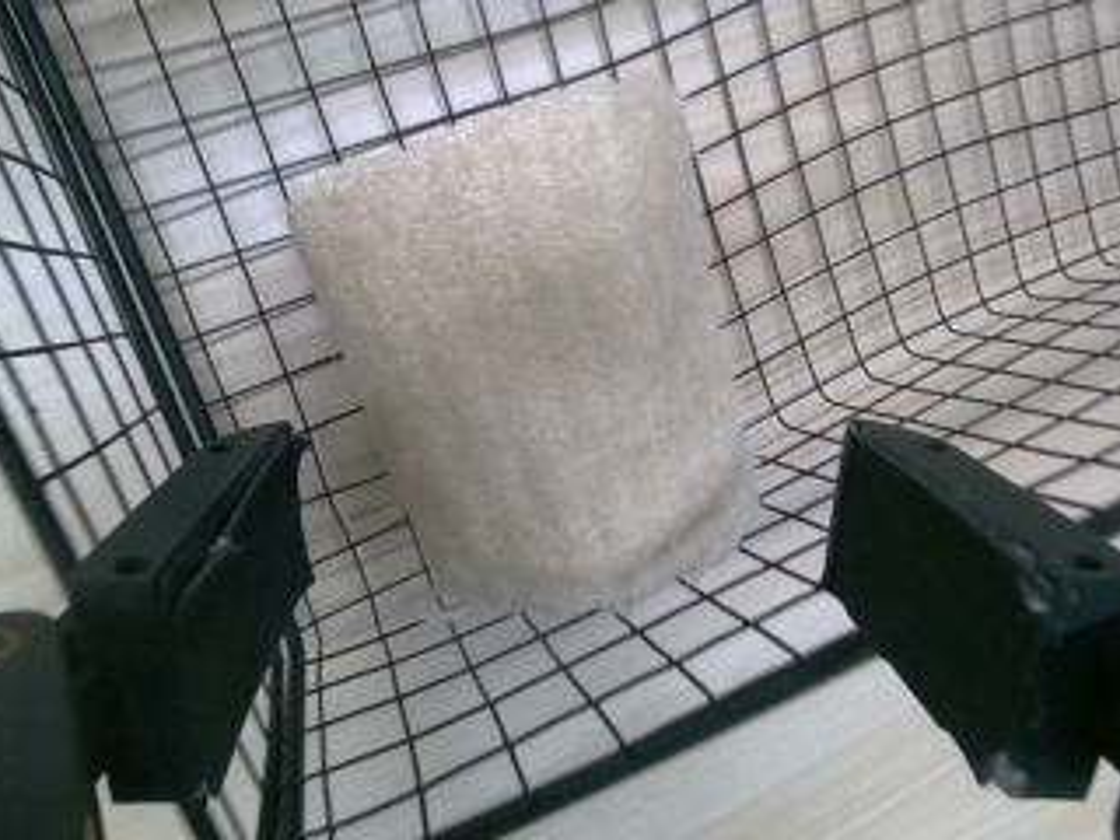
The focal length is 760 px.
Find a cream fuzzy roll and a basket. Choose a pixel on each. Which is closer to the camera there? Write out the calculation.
Cream fuzzy roll: pixel (502, 243), depth ≈ 10.1 cm
Basket: pixel (964, 155), depth ≈ 19.0 cm
Comparison: 10.1 < 19.0
Closer to the camera: cream fuzzy roll
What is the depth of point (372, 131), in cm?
15.5
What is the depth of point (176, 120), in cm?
14.6
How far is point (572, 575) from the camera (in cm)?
11.3
